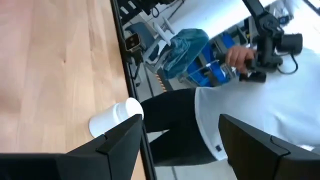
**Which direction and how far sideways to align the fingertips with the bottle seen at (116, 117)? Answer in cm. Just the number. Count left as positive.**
7.1

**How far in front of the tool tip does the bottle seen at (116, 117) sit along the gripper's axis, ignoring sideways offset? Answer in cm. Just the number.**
9.4

